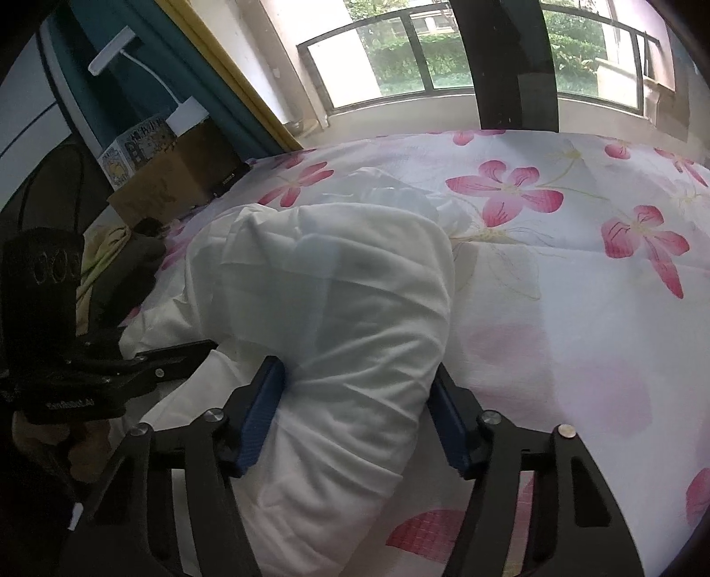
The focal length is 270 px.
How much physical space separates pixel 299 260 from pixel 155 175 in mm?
438

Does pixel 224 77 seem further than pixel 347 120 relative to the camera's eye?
No

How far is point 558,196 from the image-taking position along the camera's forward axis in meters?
0.160

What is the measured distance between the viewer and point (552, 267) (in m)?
0.127

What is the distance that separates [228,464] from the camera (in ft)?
0.201

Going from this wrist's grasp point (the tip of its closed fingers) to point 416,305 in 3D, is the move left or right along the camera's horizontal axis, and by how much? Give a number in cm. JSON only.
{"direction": "right", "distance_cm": 2.3}

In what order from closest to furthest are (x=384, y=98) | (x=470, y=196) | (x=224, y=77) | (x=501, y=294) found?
(x=501, y=294) → (x=470, y=196) → (x=224, y=77) → (x=384, y=98)

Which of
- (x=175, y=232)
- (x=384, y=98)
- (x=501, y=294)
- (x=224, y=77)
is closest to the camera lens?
(x=501, y=294)

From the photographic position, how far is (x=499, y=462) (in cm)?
5.5

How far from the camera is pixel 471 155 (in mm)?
237

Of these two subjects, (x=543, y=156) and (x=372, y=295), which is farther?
(x=543, y=156)

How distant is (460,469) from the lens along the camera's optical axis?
0.066 metres

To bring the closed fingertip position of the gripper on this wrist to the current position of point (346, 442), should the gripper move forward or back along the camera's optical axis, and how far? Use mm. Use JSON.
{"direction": "back", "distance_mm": 40}

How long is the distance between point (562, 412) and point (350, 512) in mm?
94

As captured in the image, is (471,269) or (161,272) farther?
(161,272)

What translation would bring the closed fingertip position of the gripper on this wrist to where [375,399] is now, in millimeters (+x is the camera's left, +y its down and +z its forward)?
(-6, 0, -37)

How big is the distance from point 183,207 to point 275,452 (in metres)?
0.466

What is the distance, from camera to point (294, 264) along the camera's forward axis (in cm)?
11.2

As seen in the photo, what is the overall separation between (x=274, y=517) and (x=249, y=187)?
0.413m

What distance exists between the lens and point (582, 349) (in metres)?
0.094

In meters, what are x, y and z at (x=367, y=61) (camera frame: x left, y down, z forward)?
(-0.088, -1.502, 1.278)

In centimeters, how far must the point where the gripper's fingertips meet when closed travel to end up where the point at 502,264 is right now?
10.2

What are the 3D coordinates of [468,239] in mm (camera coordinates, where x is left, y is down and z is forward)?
(-74, -36, 164)

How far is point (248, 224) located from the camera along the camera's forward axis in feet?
0.409

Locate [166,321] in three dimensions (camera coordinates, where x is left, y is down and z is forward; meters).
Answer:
(0.115, 0.016, 0.140)

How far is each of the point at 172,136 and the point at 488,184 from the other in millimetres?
647

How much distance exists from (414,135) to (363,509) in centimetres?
38.1
